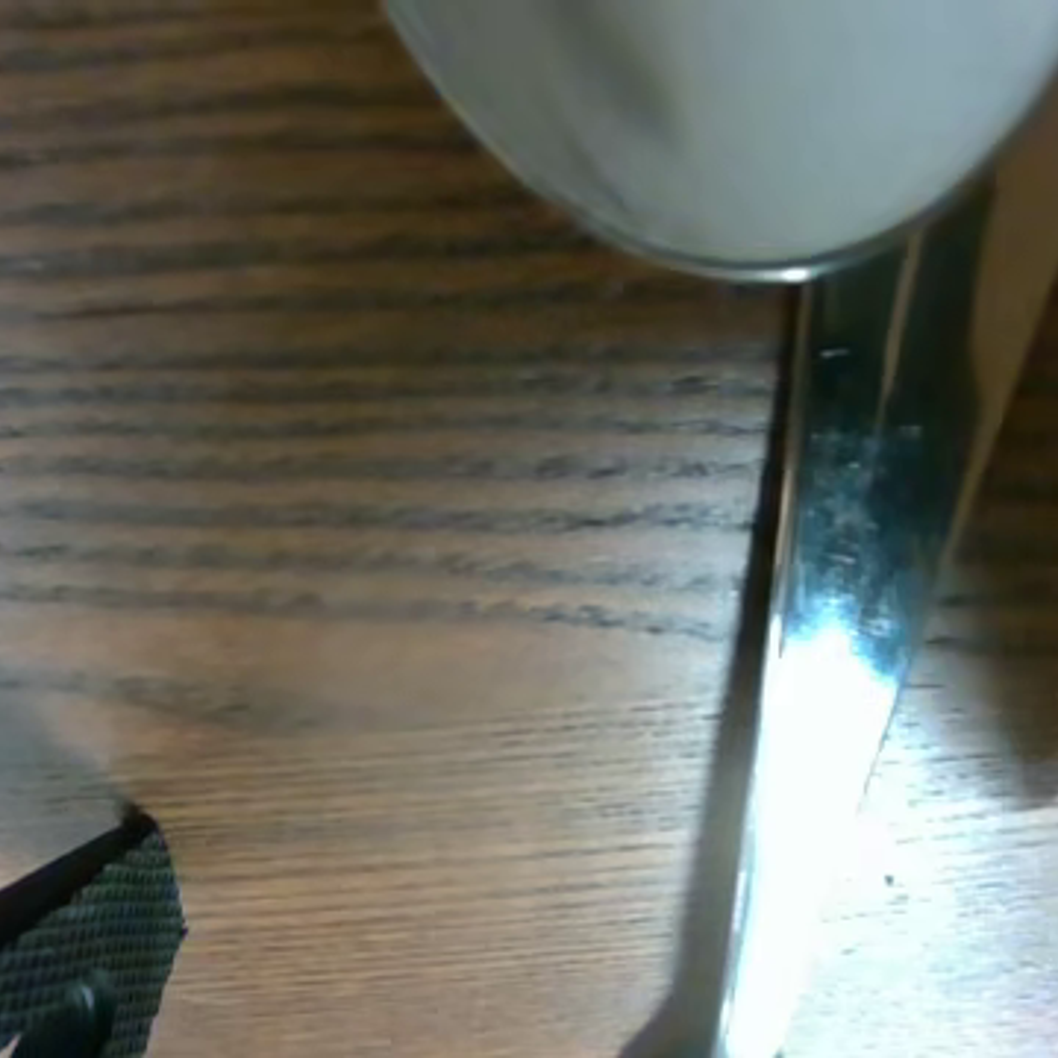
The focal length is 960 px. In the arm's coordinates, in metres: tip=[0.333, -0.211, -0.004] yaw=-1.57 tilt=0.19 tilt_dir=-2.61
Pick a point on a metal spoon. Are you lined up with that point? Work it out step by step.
Metal spoon: at (844, 559)
Going straight down, the gripper lands at: (614, 836)
Error right in the image: about 0.019 m
Error up in the image: about 0.037 m
Image right, in the arm's axes = (cos(yaw), sin(yaw)) = (cos(-1.57), sin(-1.57)) = (0.001, -1.000)
Image up, in the arm's axes = (-sin(yaw), cos(yaw)) = (1.000, 0.001)
Move = error right * image right + error up * image up = 0.019 * (0.001, -1.000) + 0.037 * (1.000, 0.001) = (0.037, -0.019) m
Target = tip + move = (0.333, -0.211) + (0.037, -0.019) = (0.370, -0.230) m
Length of the move = sqrt(0.037^2 + (-0.019)^2) = 0.042 m
Lined up (within 0.02 m)? 0.042 >= 0.02, so no
